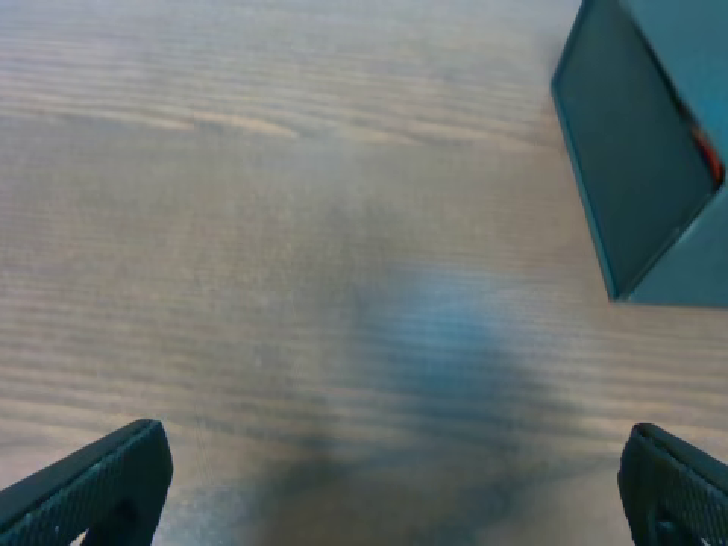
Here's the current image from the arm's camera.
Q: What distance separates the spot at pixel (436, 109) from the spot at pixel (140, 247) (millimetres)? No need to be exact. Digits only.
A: 195
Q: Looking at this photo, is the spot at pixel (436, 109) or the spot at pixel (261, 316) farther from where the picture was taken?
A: spot at pixel (436, 109)
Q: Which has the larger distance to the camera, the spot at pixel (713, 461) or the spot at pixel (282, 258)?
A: spot at pixel (282, 258)
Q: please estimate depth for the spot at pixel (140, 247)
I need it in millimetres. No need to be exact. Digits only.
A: 247
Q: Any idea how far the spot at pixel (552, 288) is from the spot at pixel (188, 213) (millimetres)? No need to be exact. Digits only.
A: 190
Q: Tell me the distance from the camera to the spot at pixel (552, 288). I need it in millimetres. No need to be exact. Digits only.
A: 242
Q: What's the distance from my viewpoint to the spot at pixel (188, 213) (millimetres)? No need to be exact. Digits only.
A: 261
